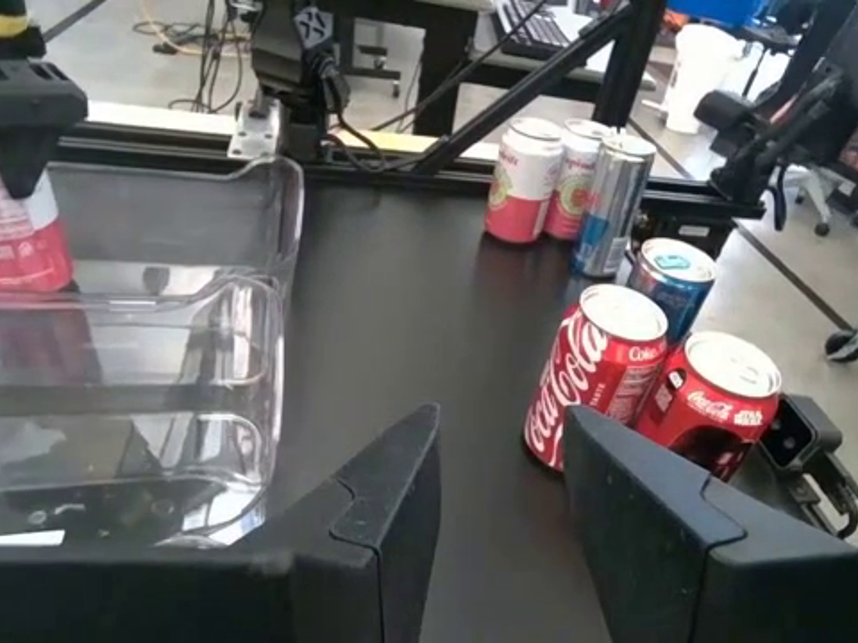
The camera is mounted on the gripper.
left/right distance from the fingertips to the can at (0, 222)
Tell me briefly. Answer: Should be 12.4 inches to the left.
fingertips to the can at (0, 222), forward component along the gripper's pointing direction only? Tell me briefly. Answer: 11.1 inches along the approach axis.
